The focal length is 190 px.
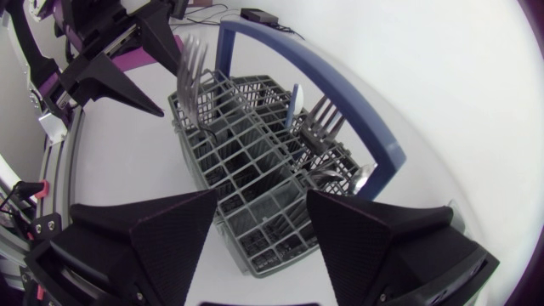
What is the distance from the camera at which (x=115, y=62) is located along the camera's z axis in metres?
0.471

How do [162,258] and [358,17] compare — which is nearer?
[162,258]

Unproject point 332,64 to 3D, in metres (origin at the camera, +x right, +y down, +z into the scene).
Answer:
(0.271, -0.313, 0.686)

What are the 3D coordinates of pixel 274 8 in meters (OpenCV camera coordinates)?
(0.058, -0.800, 0.940)

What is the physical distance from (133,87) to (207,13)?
3.892ft

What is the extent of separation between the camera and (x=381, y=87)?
595 millimetres

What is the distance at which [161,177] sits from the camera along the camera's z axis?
26.8cm

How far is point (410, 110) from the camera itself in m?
0.514

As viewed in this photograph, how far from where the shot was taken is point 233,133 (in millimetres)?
192

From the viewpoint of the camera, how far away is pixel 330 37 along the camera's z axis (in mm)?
714

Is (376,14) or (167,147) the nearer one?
(167,147)

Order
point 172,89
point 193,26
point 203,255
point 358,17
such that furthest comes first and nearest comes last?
point 193,26 > point 358,17 > point 172,89 > point 203,255

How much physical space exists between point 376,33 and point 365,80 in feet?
0.635

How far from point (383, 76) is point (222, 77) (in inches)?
24.19

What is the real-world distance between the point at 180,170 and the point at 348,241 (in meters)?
0.274

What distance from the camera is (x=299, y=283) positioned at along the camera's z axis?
20.2cm

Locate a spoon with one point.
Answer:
(359, 175)

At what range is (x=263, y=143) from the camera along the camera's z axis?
184mm
